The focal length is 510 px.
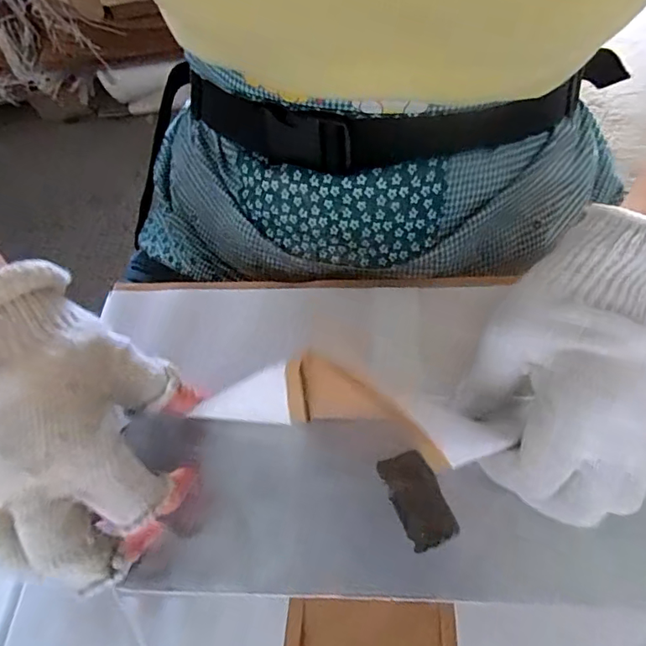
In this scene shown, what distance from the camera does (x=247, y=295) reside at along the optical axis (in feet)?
1.103

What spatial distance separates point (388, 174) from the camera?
0.922 feet

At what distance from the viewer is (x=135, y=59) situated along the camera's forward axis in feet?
4.097

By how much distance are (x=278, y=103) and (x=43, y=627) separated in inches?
11.53

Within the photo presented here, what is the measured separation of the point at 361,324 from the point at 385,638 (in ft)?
0.523

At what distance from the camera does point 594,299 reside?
230 millimetres

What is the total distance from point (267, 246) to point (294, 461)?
13.5 cm

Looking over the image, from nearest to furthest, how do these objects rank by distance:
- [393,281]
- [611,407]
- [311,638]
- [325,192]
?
[611,407], [311,638], [325,192], [393,281]

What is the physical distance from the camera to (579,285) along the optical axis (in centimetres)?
23.2

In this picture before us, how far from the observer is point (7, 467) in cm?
21.8

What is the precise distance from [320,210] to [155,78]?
1.241 metres

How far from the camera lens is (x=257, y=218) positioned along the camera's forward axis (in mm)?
325

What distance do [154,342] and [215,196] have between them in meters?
0.107

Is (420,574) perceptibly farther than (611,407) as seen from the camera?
Yes

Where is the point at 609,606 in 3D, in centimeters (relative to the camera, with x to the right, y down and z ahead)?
(13.0, 12.7, 24.1)

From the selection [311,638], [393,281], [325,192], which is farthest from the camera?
[393,281]

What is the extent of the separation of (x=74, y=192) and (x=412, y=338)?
1310 millimetres

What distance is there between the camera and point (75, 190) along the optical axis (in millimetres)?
1348

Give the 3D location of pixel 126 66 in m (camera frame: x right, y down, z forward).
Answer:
(-0.499, -0.654, 1.252)

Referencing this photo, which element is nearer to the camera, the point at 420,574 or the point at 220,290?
the point at 420,574

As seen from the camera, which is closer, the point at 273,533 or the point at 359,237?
the point at 273,533

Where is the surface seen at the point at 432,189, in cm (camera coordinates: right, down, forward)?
(6.3, -7.8, 28.8)

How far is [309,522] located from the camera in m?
0.275
